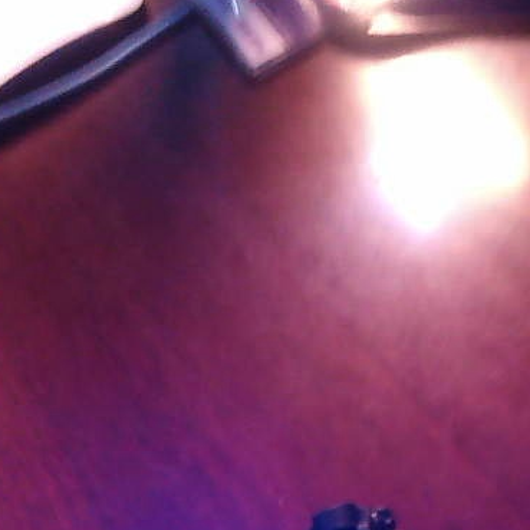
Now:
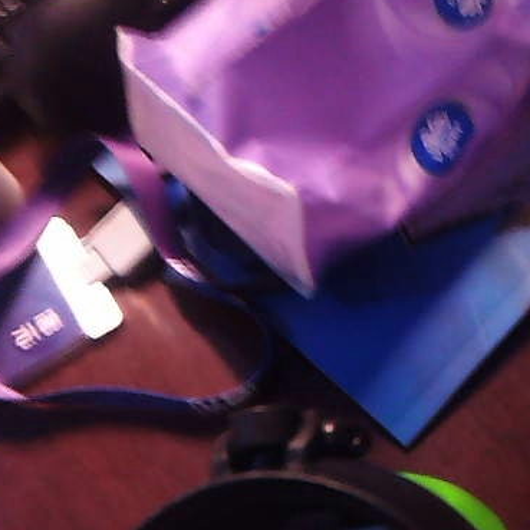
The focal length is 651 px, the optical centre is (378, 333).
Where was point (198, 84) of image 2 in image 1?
out of view
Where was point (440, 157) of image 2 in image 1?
out of view
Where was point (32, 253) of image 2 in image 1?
out of view
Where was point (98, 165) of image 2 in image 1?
out of view
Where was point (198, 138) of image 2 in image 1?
out of view
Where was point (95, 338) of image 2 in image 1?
out of view
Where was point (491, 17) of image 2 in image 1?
out of view
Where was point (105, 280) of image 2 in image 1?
out of view
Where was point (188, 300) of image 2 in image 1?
out of view
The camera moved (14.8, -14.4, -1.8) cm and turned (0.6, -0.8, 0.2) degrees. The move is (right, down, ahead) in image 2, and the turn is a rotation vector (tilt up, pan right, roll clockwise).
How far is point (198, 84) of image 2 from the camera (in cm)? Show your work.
In image 1: out of view, so can't triangulate
Depth ~ 20.1 cm
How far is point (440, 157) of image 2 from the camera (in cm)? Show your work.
In image 1: out of view, so can't triangulate
Depth ~ 23.0 cm
